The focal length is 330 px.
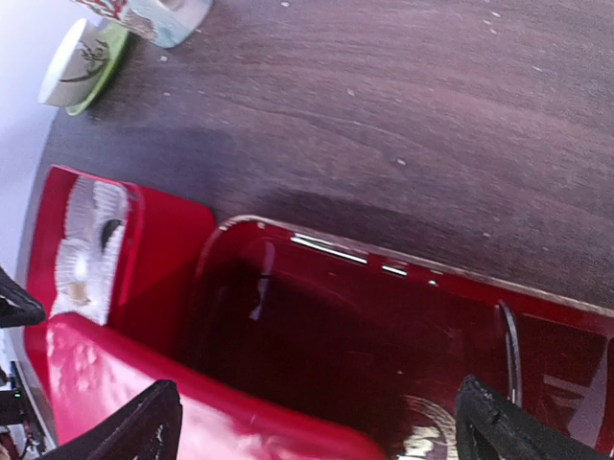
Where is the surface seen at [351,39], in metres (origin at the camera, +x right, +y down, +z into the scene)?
(0.023, -0.108, 0.164)

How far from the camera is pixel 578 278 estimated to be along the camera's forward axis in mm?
97

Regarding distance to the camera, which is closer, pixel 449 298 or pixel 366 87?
pixel 449 298

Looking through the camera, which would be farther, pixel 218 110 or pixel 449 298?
pixel 218 110

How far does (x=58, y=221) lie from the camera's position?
23.8 cm

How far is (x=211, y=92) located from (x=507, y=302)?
0.219m

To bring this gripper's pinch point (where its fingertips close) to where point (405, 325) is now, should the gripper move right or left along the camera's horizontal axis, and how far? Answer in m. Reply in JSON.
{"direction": "right", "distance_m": 0.037}

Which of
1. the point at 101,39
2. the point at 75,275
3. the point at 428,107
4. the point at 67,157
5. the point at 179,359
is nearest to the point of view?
the point at 428,107

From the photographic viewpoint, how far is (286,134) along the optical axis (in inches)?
6.80

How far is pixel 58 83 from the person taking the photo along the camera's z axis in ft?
0.839

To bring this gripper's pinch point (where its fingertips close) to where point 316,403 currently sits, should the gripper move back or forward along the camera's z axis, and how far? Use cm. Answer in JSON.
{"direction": "forward", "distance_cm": 4.6}

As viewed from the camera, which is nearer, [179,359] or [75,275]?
[179,359]

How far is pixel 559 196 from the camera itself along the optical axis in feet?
0.346

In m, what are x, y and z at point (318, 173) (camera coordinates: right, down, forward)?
(0.003, -0.027, 0.159)

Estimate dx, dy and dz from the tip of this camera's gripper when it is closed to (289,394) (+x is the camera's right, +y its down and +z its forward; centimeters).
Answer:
(-1.3, 2.7, 5.3)

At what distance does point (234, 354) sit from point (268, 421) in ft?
0.247

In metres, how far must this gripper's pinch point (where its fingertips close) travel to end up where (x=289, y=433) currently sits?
0.015

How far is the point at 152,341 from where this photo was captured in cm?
15.2

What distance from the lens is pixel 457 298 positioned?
11.9 cm

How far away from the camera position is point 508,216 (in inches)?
4.53

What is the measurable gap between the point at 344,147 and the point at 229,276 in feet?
0.296

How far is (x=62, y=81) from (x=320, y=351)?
0.369m

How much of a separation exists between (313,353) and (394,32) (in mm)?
171

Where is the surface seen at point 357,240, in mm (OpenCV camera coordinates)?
(20, 5, 144)

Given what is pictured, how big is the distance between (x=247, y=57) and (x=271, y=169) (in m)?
0.092

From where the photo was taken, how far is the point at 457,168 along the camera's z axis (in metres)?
0.128

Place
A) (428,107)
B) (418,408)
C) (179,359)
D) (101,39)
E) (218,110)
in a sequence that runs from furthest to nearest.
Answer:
(101,39), (218,110), (179,359), (428,107), (418,408)
